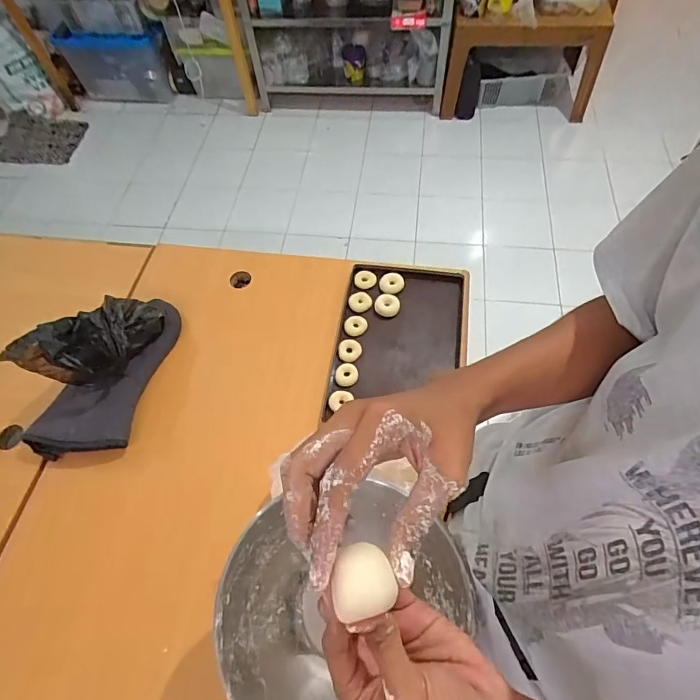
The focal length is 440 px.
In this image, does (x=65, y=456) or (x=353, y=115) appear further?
(x=353, y=115)

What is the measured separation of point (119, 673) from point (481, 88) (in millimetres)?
2575

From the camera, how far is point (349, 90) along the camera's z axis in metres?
2.208

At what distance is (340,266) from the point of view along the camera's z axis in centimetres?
98.1

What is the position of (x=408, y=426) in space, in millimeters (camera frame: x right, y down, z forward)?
(34, 44, 257)

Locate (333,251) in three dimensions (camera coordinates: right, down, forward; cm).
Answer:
(-7.4, -43.9, 196.7)

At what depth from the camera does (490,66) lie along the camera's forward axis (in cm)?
215.2

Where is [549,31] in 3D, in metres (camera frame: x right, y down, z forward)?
(0.924, -1.479, 2.057)

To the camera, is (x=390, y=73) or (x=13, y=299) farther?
(x=390, y=73)

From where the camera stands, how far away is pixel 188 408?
0.863 meters

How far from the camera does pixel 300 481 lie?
0.813 ft

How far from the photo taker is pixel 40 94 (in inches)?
85.81

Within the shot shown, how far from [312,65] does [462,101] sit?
0.762 metres

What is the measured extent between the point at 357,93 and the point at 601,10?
3.877 feet

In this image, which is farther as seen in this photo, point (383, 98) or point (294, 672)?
point (383, 98)

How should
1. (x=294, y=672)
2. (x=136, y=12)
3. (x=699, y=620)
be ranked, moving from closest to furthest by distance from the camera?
(x=699, y=620) → (x=294, y=672) → (x=136, y=12)

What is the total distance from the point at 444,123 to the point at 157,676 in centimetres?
239.7

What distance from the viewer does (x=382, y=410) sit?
257mm

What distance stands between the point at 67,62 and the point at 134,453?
2.340 metres

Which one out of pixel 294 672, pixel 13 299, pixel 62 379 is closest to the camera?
pixel 294 672

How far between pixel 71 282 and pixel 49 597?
25.05 inches

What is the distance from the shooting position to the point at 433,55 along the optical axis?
7.247 ft

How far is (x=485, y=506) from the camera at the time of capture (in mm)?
446
